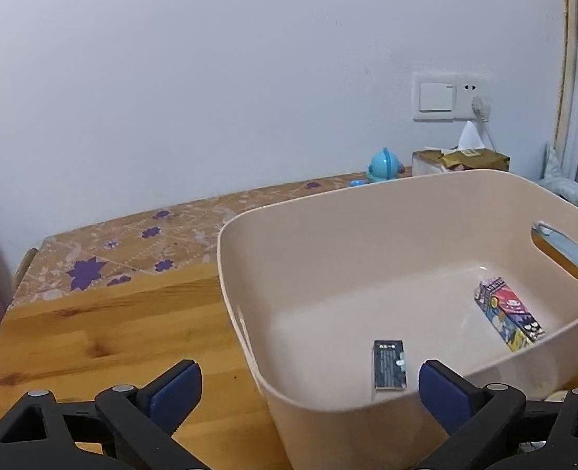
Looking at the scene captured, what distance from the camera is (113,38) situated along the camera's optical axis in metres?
0.487

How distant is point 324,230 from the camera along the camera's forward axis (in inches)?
13.48

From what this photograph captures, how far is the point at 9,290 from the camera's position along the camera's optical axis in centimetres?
60.6

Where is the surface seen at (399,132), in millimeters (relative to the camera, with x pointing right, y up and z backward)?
(195, 187, -663)

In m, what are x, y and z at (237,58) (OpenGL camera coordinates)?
(-0.080, 0.269, -0.548)

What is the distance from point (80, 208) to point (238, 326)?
0.525 meters

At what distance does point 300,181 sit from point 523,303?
1.385ft

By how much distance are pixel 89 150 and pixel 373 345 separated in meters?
0.513

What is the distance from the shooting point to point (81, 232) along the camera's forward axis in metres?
0.593

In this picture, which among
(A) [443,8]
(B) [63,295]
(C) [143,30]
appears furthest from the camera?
(A) [443,8]

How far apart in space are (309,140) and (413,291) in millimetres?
346

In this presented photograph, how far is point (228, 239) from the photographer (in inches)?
11.67

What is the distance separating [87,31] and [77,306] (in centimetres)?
39.5

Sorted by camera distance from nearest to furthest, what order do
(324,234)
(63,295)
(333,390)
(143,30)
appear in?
(333,390), (324,234), (63,295), (143,30)

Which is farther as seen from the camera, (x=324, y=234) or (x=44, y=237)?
(x=44, y=237)

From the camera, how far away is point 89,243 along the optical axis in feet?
1.821

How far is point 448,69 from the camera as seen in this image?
61.9cm

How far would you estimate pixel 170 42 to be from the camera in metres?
0.513

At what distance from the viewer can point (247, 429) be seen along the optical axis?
0.884ft

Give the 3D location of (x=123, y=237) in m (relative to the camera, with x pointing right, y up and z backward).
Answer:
(-0.250, 0.000, -0.556)

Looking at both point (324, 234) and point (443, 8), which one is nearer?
point (324, 234)

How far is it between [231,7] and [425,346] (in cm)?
52.0

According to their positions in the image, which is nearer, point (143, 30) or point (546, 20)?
point (143, 30)
